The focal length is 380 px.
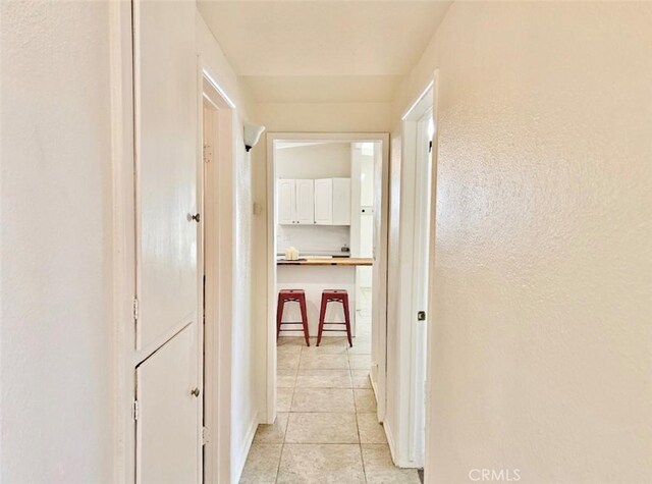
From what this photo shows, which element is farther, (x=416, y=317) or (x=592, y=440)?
(x=416, y=317)

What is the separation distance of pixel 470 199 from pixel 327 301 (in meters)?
3.51

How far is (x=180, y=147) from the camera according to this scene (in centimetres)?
121

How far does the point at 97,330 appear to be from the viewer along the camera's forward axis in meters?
0.80

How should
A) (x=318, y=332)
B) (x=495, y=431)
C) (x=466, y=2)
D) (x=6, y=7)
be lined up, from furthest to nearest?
(x=318, y=332) > (x=466, y=2) > (x=495, y=431) > (x=6, y=7)

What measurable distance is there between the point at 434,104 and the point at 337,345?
3.47 m

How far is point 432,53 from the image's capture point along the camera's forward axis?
164 centimetres

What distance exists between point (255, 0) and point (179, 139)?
599mm

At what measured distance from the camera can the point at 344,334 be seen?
4852 mm

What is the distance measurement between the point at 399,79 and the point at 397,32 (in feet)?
2.26

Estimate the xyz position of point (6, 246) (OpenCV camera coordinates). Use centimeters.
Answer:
(-47, 1, 56)

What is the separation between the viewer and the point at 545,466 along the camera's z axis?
76 cm

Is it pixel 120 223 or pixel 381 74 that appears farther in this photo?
pixel 381 74

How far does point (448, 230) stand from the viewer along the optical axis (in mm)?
1375

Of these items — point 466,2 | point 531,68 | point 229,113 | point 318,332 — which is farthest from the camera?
point 318,332

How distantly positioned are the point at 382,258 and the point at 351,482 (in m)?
1.44

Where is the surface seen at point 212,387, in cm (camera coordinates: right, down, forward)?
(-61, 78, 207)

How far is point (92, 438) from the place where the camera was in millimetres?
787

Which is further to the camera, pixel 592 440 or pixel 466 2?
pixel 466 2

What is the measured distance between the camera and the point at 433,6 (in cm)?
139

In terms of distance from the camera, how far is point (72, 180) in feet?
2.32

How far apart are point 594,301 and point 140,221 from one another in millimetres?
942

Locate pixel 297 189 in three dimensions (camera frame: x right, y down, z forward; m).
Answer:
(-0.46, -0.87, 6.32)
